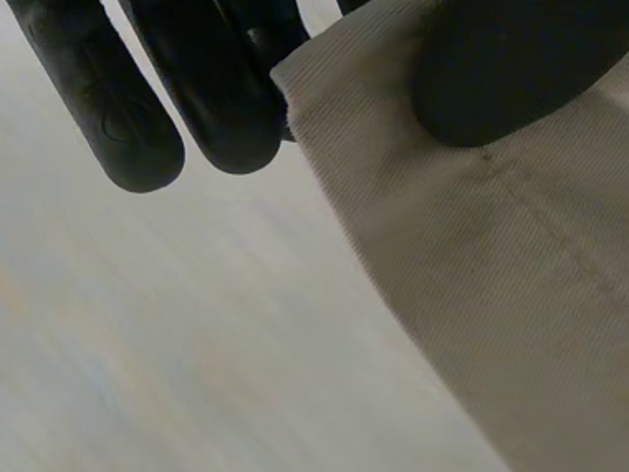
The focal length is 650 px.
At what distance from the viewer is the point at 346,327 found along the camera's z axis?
545 mm

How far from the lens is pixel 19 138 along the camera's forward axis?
0.573 metres

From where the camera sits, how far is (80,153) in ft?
1.874

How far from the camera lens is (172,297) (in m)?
0.552

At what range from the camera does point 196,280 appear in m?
0.554

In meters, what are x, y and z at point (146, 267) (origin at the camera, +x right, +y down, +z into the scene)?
(-0.143, 0.026, 0.557)

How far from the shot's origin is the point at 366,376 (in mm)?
537

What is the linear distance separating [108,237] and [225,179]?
0.112m

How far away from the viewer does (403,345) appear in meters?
0.543

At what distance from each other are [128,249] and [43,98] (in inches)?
6.37

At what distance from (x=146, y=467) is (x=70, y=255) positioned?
18.5 centimetres

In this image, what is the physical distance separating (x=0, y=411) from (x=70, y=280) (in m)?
0.115

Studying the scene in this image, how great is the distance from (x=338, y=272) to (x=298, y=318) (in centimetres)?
5.1

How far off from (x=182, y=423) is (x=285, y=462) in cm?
8.8

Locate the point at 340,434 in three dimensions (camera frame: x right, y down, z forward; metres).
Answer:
(0.020, 0.157, 0.530)

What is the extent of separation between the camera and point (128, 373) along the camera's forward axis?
1.775 feet

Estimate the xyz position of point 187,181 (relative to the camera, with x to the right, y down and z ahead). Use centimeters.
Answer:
(-11.1, -4.9, 57.1)

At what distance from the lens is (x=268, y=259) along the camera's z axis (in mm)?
557
